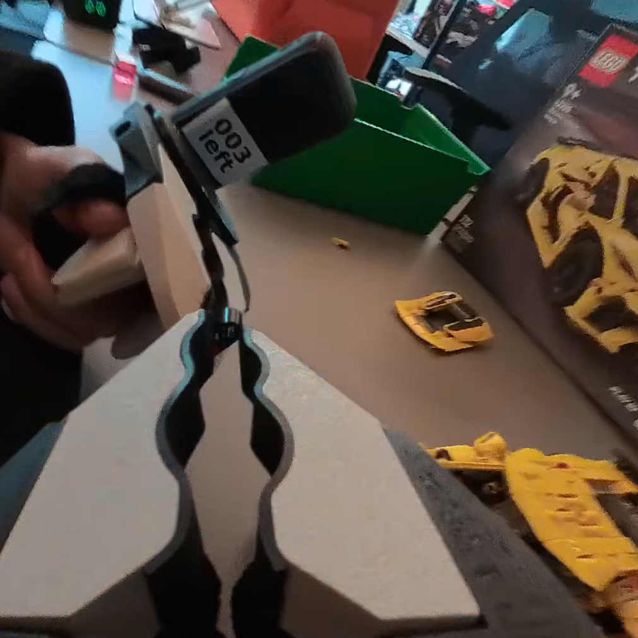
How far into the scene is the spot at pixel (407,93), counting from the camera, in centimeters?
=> 128.2 cm
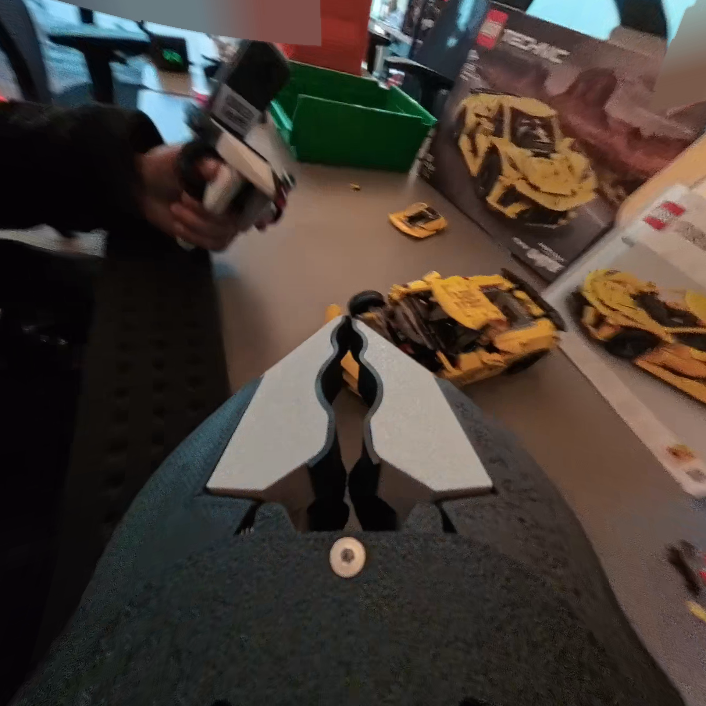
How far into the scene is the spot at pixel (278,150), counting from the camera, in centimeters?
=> 57.4 cm
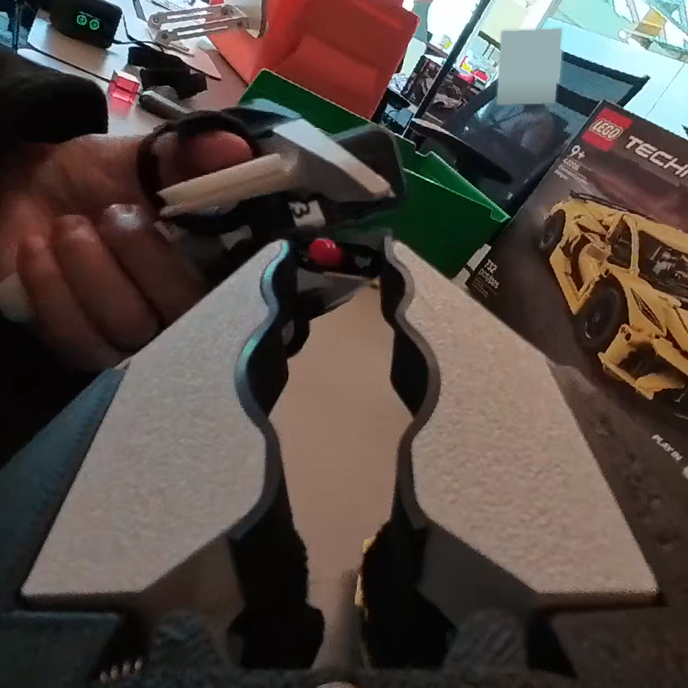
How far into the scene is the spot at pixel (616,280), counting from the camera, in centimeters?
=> 60.7 cm
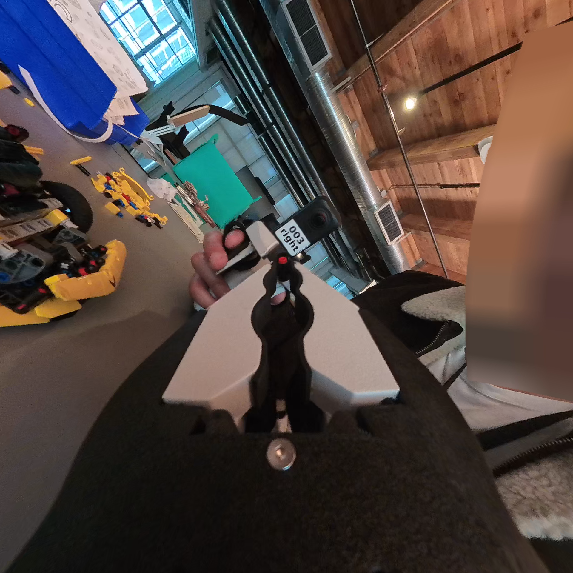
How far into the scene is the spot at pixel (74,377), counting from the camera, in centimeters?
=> 13.6 cm
